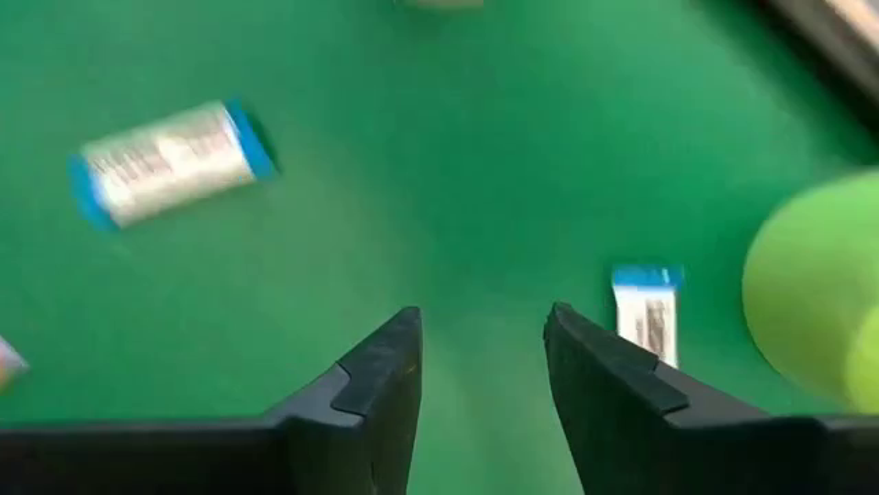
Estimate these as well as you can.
1. What is the position of the white-and-blue packet relative to the gripper's fingertip point, as x, y, z in cm with camera axes x right, y down, z forward?
8.5, 1.3, 10.6
